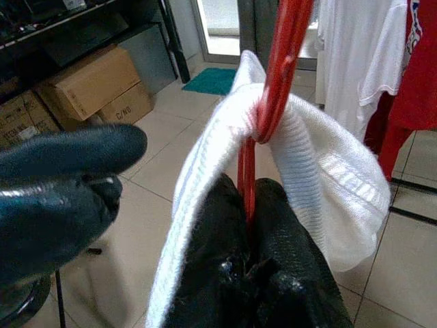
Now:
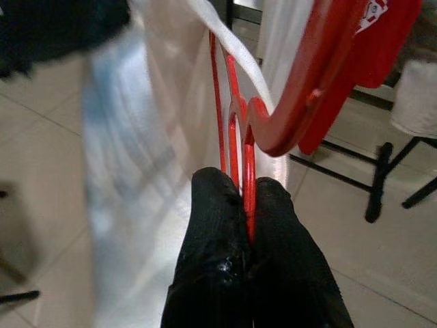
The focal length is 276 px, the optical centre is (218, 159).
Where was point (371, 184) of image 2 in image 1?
out of view
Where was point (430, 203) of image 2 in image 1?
out of view
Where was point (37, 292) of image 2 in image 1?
out of view
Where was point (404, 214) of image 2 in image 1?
out of view
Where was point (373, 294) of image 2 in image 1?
out of view
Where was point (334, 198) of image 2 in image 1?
[427, 246]
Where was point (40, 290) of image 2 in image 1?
out of view
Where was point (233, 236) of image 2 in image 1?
on the gripper
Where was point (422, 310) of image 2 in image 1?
out of view
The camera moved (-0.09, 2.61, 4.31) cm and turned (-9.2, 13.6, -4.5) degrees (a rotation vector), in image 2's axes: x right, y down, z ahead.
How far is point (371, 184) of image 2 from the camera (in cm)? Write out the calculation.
Same point in image 1: out of view, so can't triangulate
Depth by eye ~ 101.4 cm
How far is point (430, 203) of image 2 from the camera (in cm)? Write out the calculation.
Same point in image 1: out of view, so can't triangulate
Depth by eye ~ 98.6 cm
